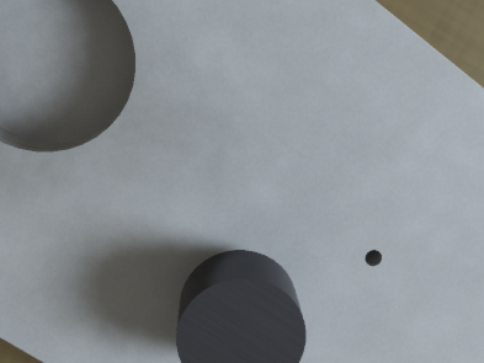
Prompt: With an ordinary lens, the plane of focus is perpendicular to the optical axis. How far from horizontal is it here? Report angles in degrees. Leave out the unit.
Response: 15

